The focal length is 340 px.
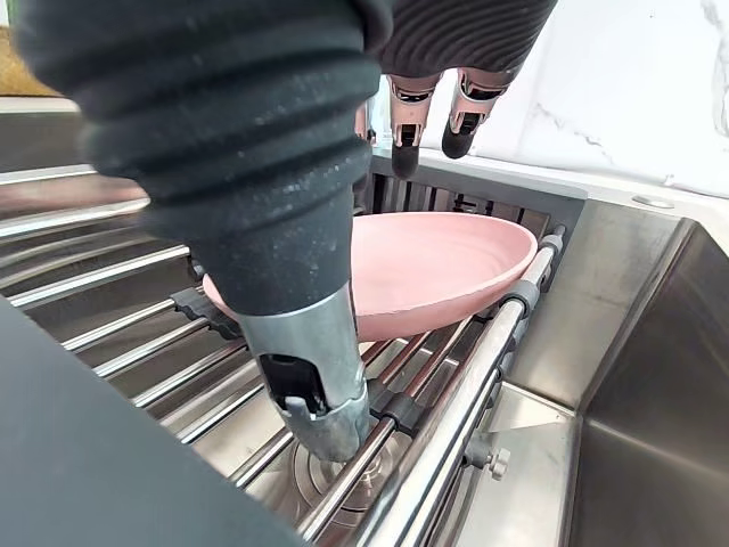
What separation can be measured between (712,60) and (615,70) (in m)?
0.08

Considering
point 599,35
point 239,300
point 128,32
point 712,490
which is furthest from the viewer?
point 599,35

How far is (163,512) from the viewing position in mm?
61

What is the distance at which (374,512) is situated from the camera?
0.07 m

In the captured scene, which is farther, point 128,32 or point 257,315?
point 257,315

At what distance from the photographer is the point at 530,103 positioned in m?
0.38

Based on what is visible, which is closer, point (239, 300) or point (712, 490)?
point (239, 300)

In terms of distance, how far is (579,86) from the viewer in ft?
1.17

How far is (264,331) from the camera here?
0.07 m

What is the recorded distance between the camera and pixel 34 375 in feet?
0.26

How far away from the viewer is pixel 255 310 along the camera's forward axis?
6.3cm

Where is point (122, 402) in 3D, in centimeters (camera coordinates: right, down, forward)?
(-5.1, 2.6, 7.6)

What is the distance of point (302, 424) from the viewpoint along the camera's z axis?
0.08m

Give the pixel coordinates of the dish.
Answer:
(444,268)

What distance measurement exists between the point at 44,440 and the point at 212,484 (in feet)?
0.12

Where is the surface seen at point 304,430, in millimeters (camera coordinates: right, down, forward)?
(-12, 34, 81)

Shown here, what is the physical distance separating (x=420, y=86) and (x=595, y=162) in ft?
1.08

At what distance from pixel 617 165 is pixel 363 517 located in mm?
429
